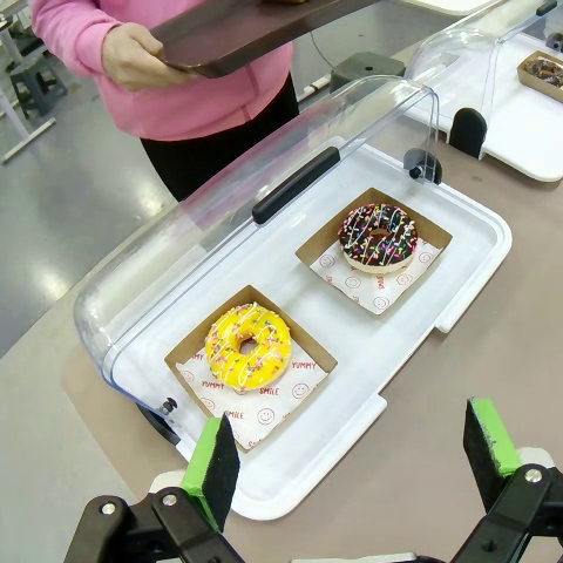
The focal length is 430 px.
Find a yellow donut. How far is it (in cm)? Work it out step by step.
Position in the image: (258, 368)
Edge pixels: (208, 362), (288, 331)
Apparent size = sqrt((288 - 208)^2 + (362 - 331)^2) = 86 px
Actual size: about 9.2 cm
Distance from the camera = focal length * actual size / apparent size = 430 * 9.2 / 86 = 46.0 cm
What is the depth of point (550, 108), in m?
0.669
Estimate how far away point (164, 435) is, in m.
0.399
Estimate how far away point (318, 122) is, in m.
0.379
